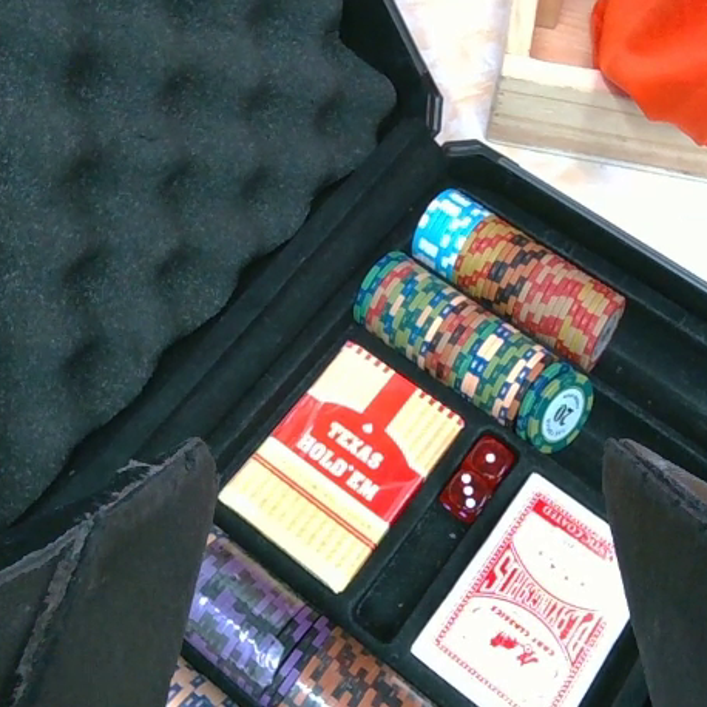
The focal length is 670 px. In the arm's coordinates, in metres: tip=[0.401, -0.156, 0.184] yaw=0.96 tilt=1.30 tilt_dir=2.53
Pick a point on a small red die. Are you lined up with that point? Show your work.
Small red die: at (466, 493)
Going straight down, the gripper lands at: (400, 565)
Error right in the image ≈ 0.029 m
Error up in the image ≈ 0.029 m
Image right, in the arm's axes = (cos(yaw), sin(yaw)) = (cos(0.96), sin(0.96)) = (0.574, 0.819)
Image up, in the arm's axes = (-sin(yaw), cos(yaw)) = (-0.819, 0.574)
Move = error right * image right + error up * image up = 0.029 * (0.574, 0.819) + 0.029 * (-0.819, 0.574) = (-0.007, 0.040) m
New position = tip + move = (0.401, -0.156) + (-0.007, 0.040) = (0.394, -0.116) m
Distance to move = sqrt((-0.007)^2 + 0.040^2) = 0.041 m
Lined up (within 0.02 m)? 0.041 >= 0.02, so no
